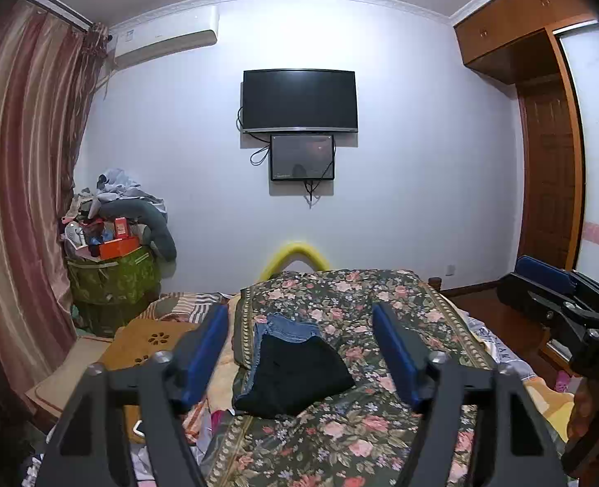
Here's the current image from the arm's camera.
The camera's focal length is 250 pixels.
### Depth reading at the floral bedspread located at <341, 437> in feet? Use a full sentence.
Seen from the camera, the floral bedspread located at <341, 437> lies at a depth of 1.0 feet.

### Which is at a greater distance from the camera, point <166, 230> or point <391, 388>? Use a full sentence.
Looking at point <166, 230> and point <391, 388>, the one further back is point <166, 230>.

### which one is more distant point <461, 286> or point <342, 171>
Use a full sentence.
Of point <461, 286> and point <342, 171>, the one with the larger depth is point <461, 286>.

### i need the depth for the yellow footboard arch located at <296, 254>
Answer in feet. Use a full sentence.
The range from the camera to the yellow footboard arch located at <296, 254> is 5.6 feet.

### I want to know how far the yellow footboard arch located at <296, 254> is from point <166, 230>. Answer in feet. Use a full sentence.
In the real scene, the yellow footboard arch located at <296, 254> and point <166, 230> are separated by 3.0 feet, point to point.

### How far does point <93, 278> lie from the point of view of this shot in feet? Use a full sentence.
Point <93, 278> is at a depth of 3.8 feet.

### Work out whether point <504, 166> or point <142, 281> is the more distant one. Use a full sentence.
Of point <504, 166> and point <142, 281>, the more remote from the camera is point <504, 166>.

